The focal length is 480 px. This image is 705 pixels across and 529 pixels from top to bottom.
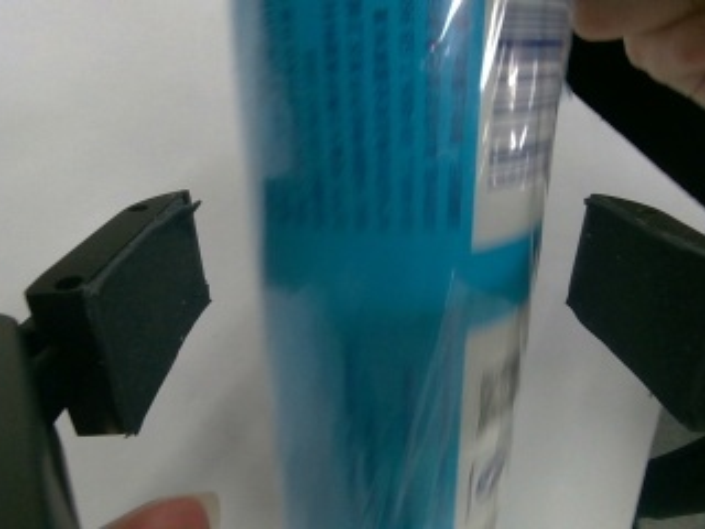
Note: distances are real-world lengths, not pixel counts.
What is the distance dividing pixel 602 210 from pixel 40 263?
0.634 feet

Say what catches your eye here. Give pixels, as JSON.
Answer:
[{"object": "tube", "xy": [391, 166]}]

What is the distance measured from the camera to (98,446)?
0.167 meters

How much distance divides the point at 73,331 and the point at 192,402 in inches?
5.04

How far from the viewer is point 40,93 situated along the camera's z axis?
0.216 m

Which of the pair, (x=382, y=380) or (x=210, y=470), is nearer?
(x=382, y=380)

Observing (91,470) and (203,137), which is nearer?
(91,470)

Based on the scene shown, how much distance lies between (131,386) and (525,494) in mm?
217

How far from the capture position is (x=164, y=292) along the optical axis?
85 mm

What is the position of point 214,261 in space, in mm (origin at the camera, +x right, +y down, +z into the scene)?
(-62, -2, 215)

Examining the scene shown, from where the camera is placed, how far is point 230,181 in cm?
23.7

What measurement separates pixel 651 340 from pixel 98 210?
20.4 cm

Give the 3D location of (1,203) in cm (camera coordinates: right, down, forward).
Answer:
(-13.8, -2.4, 18.9)

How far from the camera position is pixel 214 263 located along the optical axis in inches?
8.45

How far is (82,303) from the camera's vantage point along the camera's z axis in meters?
0.065

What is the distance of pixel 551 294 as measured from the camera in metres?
0.298

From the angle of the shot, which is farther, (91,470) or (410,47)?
(91,470)

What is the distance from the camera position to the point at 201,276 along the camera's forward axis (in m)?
0.101
